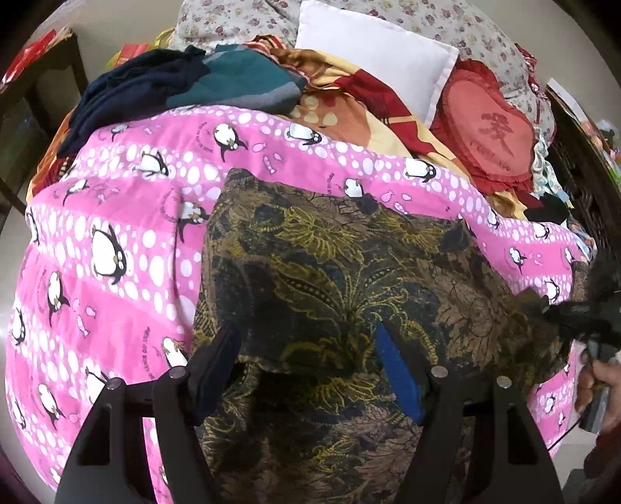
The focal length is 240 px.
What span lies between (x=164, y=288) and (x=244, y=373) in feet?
0.281

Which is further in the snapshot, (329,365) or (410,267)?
(410,267)

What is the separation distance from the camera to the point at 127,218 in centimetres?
16.2

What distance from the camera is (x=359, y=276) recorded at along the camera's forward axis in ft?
0.617

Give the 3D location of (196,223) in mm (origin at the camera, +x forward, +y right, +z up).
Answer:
(177, -90, 30)

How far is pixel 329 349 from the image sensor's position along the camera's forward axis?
0.522 ft

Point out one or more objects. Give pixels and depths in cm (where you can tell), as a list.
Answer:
- red heart cushion [489, 131]: 42.0 cm
- floral pillow [446, 23]
- white pillow [372, 50]
- pink penguin-print blanket [116, 240]: 15.4 cm

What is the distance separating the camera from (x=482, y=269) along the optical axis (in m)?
0.287

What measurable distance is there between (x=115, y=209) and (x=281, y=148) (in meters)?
0.211

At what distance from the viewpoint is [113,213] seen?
16.1 cm

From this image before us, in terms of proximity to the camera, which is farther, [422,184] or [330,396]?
[422,184]

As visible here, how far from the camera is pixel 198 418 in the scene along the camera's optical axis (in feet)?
0.198

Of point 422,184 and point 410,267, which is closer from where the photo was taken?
point 410,267

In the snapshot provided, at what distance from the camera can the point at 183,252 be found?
0.531ft

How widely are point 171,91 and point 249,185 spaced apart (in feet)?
0.850

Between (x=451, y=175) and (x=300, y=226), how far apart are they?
268mm

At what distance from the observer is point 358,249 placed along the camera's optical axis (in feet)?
0.700

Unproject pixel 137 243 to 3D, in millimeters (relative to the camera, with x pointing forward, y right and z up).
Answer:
(156, -138, 13)
